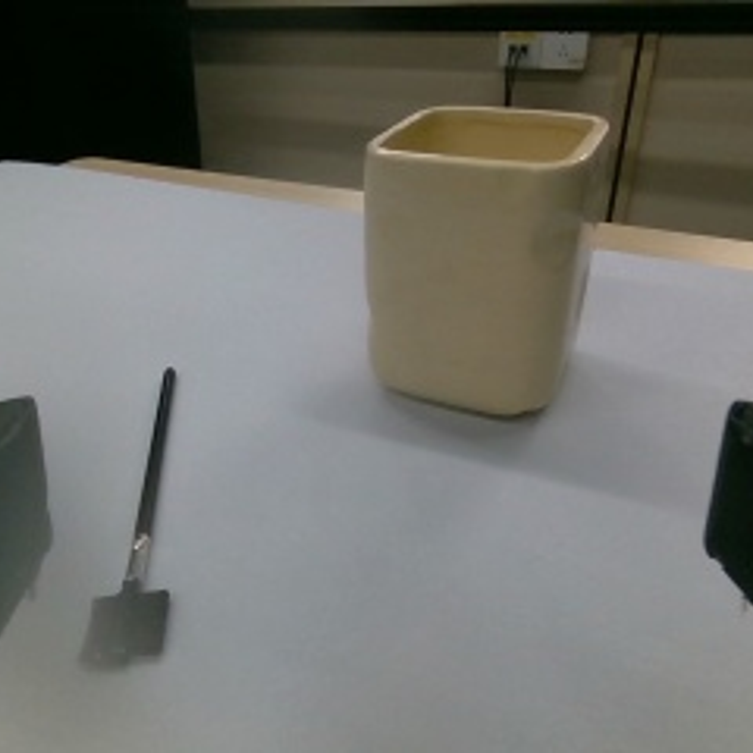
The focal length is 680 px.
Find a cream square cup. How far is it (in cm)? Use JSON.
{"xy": [481, 174], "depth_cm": 23.4}
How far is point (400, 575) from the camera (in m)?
0.225
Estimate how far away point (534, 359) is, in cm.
26.8
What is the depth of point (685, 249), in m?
0.467
